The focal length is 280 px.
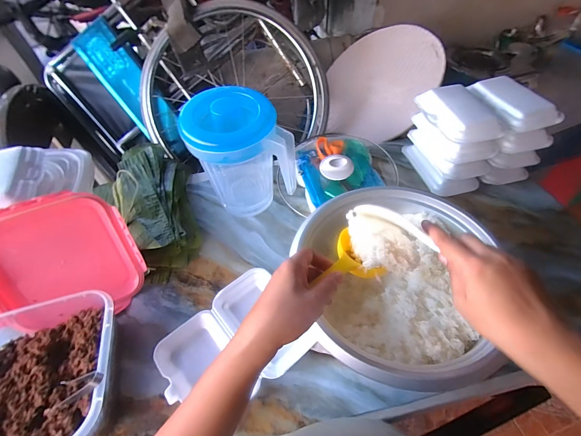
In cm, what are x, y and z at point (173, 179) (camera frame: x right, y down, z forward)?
(-28.0, -9.2, 67.8)

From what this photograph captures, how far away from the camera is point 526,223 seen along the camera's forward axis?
0.603 metres

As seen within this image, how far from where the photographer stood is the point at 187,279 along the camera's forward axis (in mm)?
566

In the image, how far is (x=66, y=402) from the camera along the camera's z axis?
14.83 inches

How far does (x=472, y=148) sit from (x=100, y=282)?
762 millimetres

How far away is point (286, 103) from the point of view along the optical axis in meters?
1.094

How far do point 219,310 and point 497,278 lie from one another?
0.418 metres

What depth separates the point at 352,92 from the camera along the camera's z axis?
3.000 feet

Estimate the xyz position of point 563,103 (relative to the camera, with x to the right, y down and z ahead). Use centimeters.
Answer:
(132.2, -55.7, 137.0)

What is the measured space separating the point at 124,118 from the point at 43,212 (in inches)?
22.29

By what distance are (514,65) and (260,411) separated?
5.291 ft

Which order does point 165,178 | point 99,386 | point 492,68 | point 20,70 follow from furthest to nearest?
point 492,68, point 20,70, point 165,178, point 99,386

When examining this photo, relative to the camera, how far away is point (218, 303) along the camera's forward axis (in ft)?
1.679

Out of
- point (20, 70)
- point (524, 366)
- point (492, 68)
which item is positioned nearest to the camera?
point (524, 366)

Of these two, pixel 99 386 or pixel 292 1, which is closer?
pixel 99 386

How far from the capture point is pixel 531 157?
609 mm

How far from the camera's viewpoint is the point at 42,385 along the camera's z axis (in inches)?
15.76

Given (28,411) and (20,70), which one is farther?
(20,70)

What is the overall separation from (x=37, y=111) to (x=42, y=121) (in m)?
0.032

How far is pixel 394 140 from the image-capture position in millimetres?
774

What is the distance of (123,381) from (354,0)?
1543 mm

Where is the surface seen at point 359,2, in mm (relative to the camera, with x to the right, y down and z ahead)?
(296, -925, 1213)

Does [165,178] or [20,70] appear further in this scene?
[20,70]
